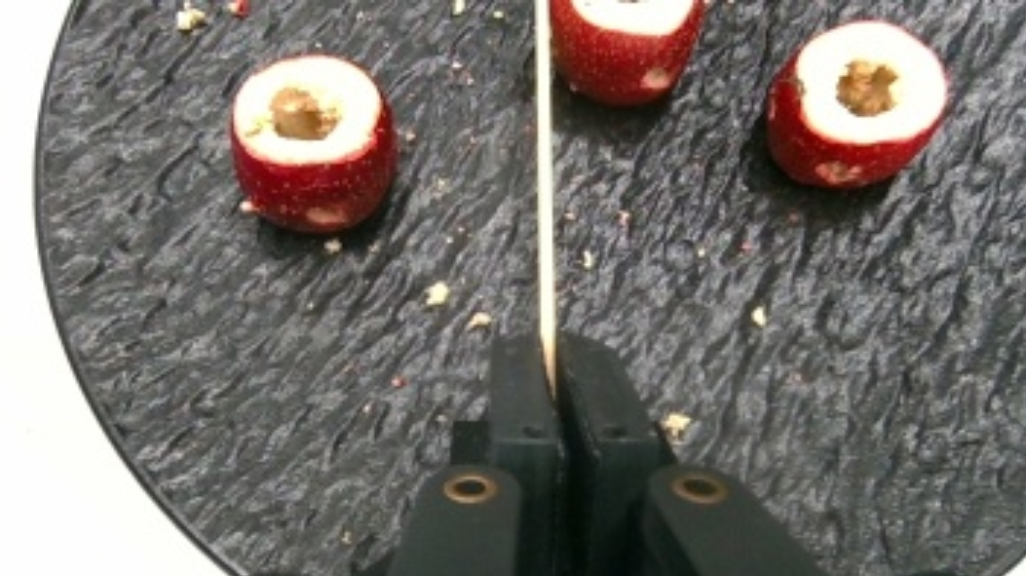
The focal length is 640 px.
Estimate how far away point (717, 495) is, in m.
0.068
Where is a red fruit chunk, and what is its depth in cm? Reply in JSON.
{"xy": [857, 89], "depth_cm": 12.0}
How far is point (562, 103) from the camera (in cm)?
13.4
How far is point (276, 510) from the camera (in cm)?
10.3
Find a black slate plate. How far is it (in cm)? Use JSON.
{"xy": [898, 407], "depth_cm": 11.2}
